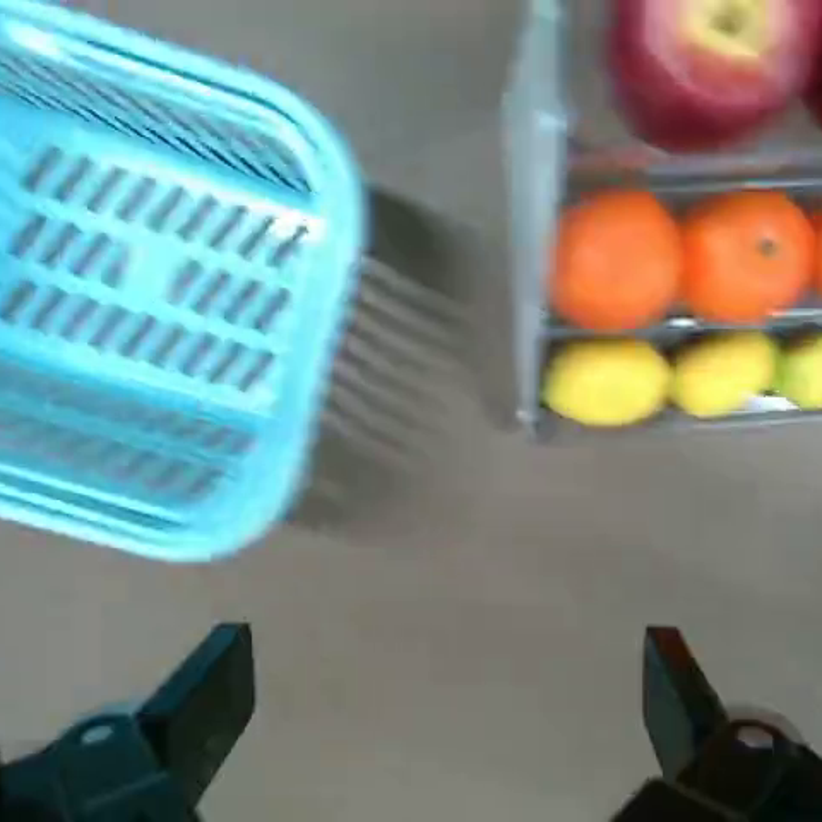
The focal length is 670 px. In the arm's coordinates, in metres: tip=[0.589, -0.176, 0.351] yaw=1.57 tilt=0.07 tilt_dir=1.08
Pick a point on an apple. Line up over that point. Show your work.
Apple: at (702, 69)
Going straight down, the gripper lands at: (454, 413)
Error right in the image ≈ 0.089 m
Error up in the image ≈ 0.158 m
Image right, in the arm's axes = (cos(yaw), sin(yaw)) = (cos(1.57), sin(1.57)) = (0.001, 1.000)
Image up, in the arm's axes = (-sin(yaw), cos(yaw)) = (-1.000, 0.001)
Move = error right * image right + error up * image up = 0.089 * (0.001, 1.000) + 0.158 * (-1.000, 0.001) = (-0.158, 0.089) m
Goal = tip + move = (0.589, -0.176) + (-0.158, 0.089) = (0.431, -0.087) m
Length of the move = sqrt((-0.158)^2 + 0.089^2) = 0.181 m
Lined up before the move (within 0.02 m)? 0.181 >= 0.02, so no
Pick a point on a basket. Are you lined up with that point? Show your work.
Basket: at (151, 213)
Going straight down, the gripper lands at: (454, 413)
Error right in the image ≈ -0.211 m
Error up in the image ≈ 0.146 m
Image right, in the arm's axes = (cos(yaw), sin(yaw)) = (cos(1.57), sin(1.57)) = (0.001, 1.000)
Image up, in the arm's axes = (-sin(yaw), cos(yaw)) = (-1.000, 0.001)
Move = error right * image right + error up * image up = -0.211 * (0.001, 1.000) + 0.146 * (-1.000, 0.001) = (-0.146, -0.211) m
Goal = tip + move = (0.589, -0.176) + (-0.146, -0.211) = (0.443, -0.387) m
Length of the move = sqrt((-0.146)^2 + (-0.211)^2) = 0.257 m
Lined up (within 0.02 m)? 0.257 >= 0.02, so no
